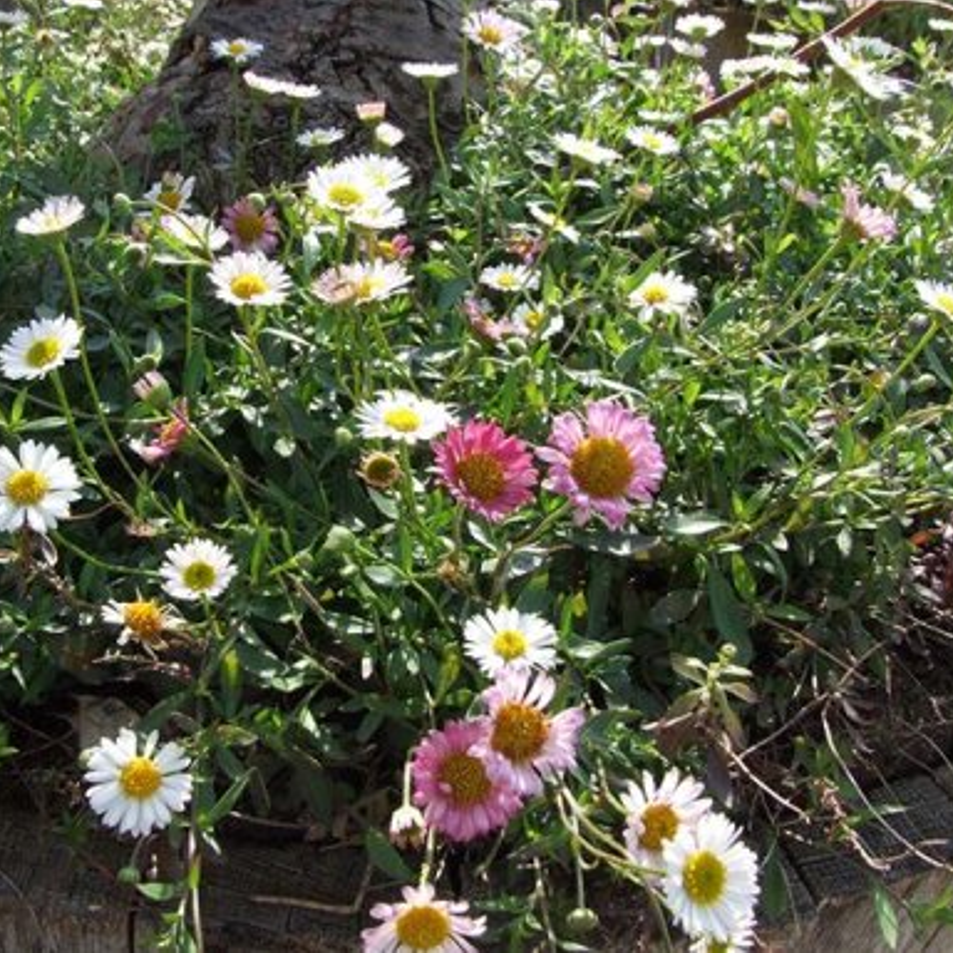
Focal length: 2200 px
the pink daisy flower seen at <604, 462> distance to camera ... 410 millimetres
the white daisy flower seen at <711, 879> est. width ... 22 millimetres
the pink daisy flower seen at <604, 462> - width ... 23 millimetres
